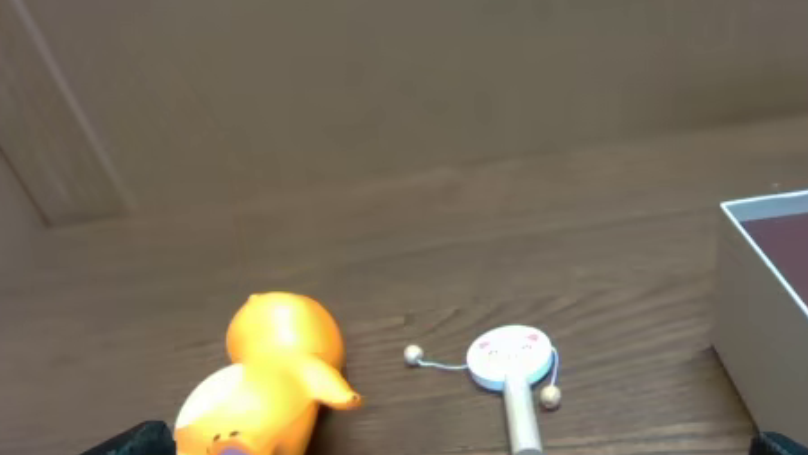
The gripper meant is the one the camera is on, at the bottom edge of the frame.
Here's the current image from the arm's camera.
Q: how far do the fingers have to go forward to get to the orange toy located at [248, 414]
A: 120 millimetres
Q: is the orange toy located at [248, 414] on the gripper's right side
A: no
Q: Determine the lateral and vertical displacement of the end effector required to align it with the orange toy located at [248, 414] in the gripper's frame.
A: left by 91 millimetres / down by 101 millimetres
